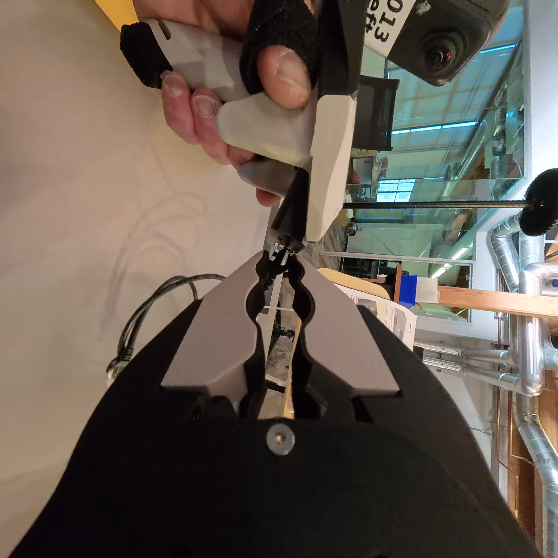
- true distance the ethernet plug at <282, 253> to the spot at <90, 98> (cm): 27
- true distance the spot at <275, 14> to the spot at <491, 105> (cm): 672
- true distance the spot at <538, 494> to the spot at <503, 171> (cm): 437
